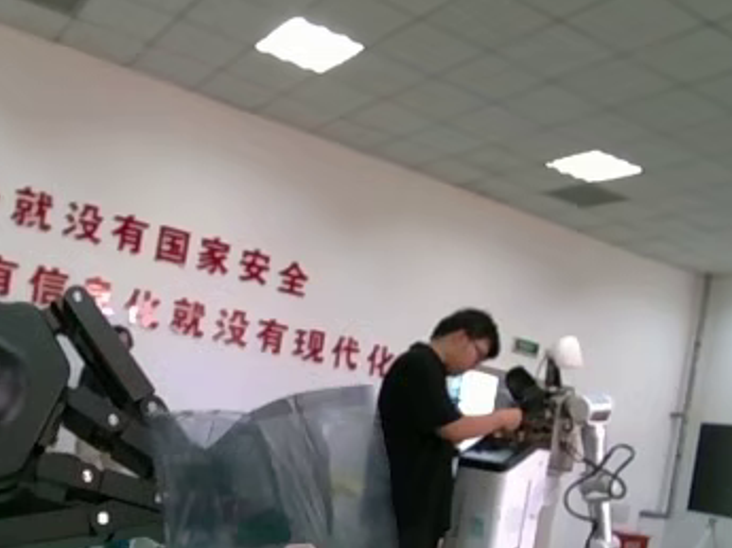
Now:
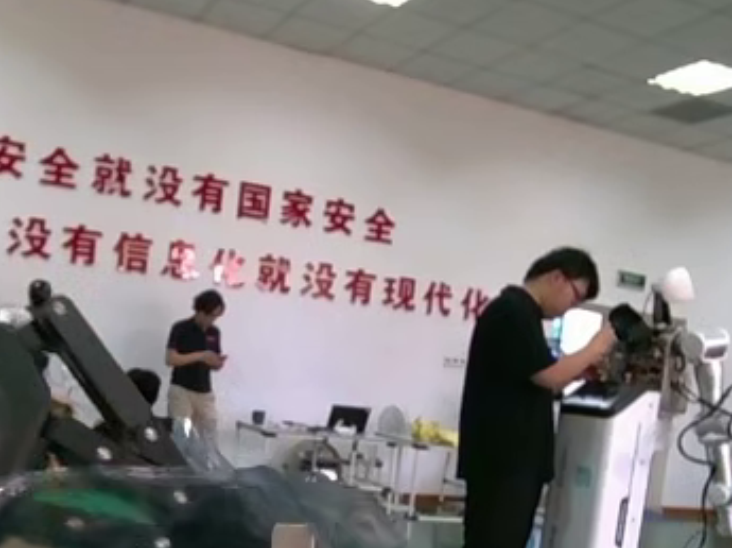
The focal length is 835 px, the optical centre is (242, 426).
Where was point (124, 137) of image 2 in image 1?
[47, 171]
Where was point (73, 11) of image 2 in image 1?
[4, 45]
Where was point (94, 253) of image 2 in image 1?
[9, 284]
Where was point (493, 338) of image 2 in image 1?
[401, 390]
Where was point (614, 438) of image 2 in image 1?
[506, 492]
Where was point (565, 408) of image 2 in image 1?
[463, 462]
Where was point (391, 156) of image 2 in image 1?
[308, 213]
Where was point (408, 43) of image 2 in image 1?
[329, 108]
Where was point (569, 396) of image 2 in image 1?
[466, 450]
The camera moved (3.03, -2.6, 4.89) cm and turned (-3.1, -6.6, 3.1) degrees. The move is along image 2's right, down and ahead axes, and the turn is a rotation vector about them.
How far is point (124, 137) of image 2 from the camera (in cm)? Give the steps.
Match in image 1: (47, 171)
Lens distortion: small
Corrected for the turn = (47, 171) rotated by (3.1, 6.6, -3.1) degrees = (129, 135)
Parallax in x = 129 - 124 = 5 px, too small to triangulate
Estimated depth ≈ 616.8 cm
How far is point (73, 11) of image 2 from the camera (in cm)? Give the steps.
Match in image 1: (4, 45)
Lens distortion: small
Corrected for the turn = (4, 45) rotated by (3.1, 6.6, -3.1) degrees = (79, 11)
Parallax in x = 79 - 73 = 6 px, too small to triangulate
Estimated depth ≈ 599.8 cm
